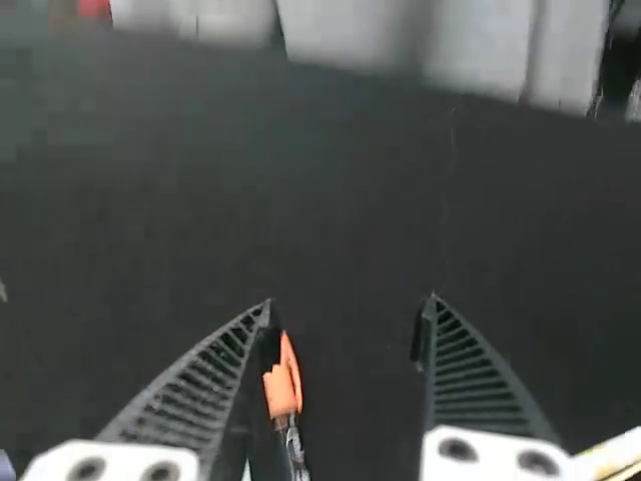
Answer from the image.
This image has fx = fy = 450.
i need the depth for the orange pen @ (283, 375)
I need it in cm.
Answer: Around 21.4 centimetres.
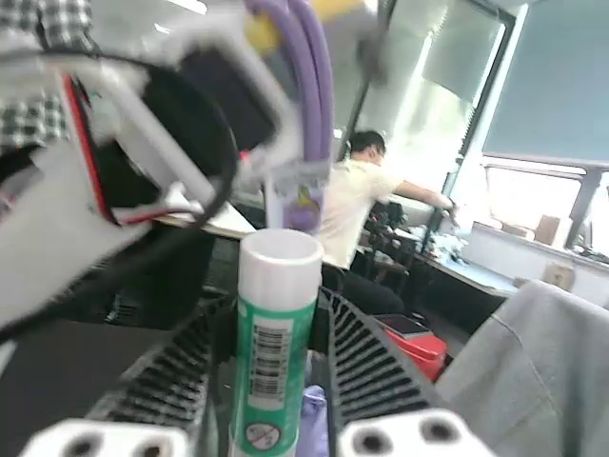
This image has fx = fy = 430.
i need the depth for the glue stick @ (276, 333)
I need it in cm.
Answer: Around 11.0 centimetres.
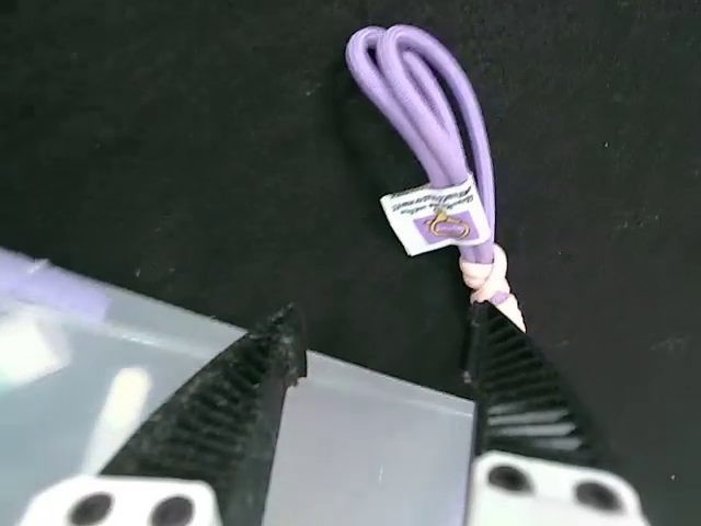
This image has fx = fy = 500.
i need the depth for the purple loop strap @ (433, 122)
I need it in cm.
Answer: Around 15.4 centimetres.
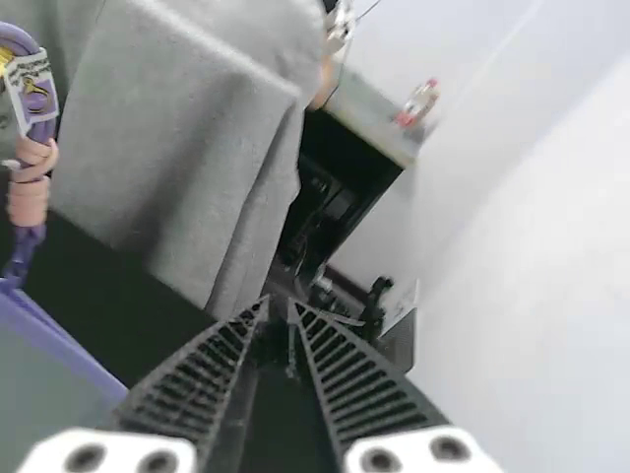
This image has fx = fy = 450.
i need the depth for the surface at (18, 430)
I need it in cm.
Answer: Around 35.4 centimetres.
